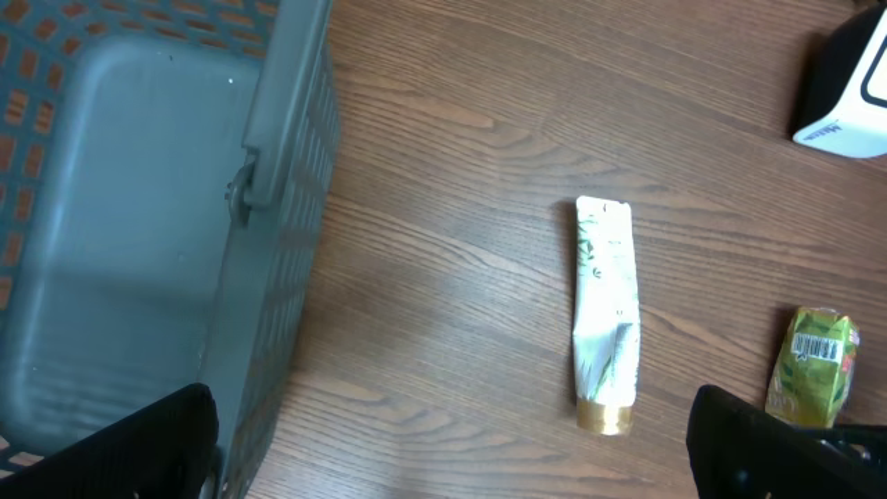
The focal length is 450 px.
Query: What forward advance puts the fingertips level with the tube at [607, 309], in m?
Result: around 0.267 meters
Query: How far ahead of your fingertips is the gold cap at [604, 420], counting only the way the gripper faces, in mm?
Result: around 216 millimeters
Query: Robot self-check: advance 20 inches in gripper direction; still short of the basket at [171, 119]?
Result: no
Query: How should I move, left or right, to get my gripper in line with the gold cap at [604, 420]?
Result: right
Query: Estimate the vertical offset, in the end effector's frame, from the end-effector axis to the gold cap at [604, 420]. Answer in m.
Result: 0.233 meters down
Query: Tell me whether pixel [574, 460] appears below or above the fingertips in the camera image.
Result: below
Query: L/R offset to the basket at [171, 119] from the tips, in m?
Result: 0.249 meters left
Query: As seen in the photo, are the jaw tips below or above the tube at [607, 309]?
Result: below
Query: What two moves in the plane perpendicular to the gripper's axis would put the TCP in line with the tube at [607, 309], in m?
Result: 0.145 meters right; 0.152 meters down
